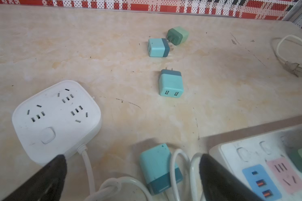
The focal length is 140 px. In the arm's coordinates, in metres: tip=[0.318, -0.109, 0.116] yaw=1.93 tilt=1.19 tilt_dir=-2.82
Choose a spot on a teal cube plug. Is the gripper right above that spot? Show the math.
Teal cube plug: at (158, 167)
Going straight down, the gripper lands at: (123, 187)
Offset right in the image ≈ 0.040 m
Offset up in the image ≈ 0.016 m
Image right, in the arm's axes = (cos(yaw), sin(yaw)) = (cos(1.93), sin(1.93)) = (-0.352, 0.936)
Image up, in the arm's axes = (-sin(yaw), cos(yaw)) = (-0.936, -0.352)
Move = offset right × image right + offset up × image up = 0.040 × (-0.352, 0.936) + 0.016 × (-0.936, -0.352) = (-0.029, 0.032) m
New position = tip + move = (0.318, -0.109) + (-0.029, 0.032) = (0.289, -0.077) m
Distance to move = √((-0.029)² + 0.032²) = 0.043 m
Lined up (within 0.02 m)? 0.043 ≥ 0.02, so no
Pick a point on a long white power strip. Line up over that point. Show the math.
Long white power strip: at (234, 149)
Going straight down, the gripper lands at: (123, 187)
Offset right in the image ≈ 0.148 m
Offset up in the image ≈ 0.036 m
Image right, in the arm's axes = (cos(yaw), sin(yaw)) = (cos(1.93), sin(1.93)) = (-0.352, 0.936)
Image up, in the arm's axes = (-sin(yaw), cos(yaw)) = (-0.936, -0.352)
Move = offset right × image right + offset up × image up = 0.148 × (-0.352, 0.936) + 0.036 × (-0.936, -0.352) = (-0.086, 0.126) m
New position = tip + move = (0.318, -0.109) + (-0.086, 0.126) = (0.232, 0.017) m
Distance to move = √((-0.086)² + 0.126²) = 0.153 m
Lined up before the move (within 0.02 m)? 0.153 ≥ 0.02, so no
